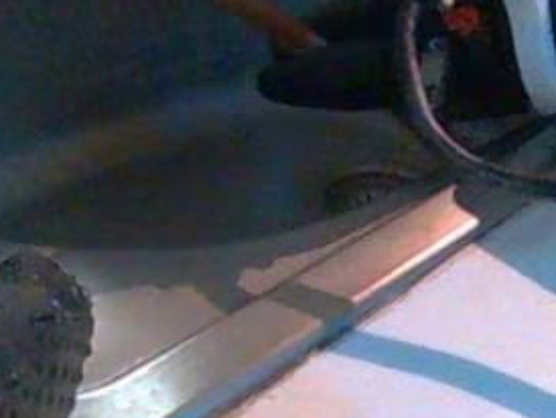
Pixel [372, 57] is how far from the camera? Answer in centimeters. 27
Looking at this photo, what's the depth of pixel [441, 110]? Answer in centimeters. 27
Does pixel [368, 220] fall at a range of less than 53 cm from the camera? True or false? true
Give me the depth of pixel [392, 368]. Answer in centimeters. 18
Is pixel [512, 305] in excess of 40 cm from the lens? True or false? false
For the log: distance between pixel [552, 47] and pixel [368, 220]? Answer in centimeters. 8
